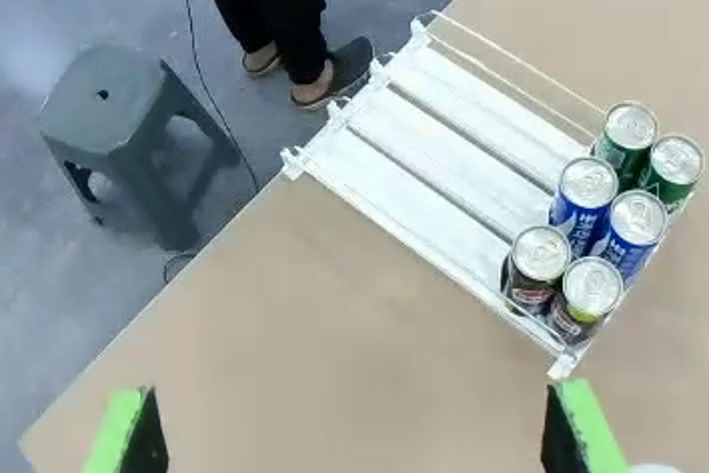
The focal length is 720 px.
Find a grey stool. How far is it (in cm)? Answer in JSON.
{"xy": [109, 109], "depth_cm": 146.1}
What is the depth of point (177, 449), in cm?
67.6
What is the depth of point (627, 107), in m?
0.639
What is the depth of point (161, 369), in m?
0.718
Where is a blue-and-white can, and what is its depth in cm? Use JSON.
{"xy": [589, 183], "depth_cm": 61.0}
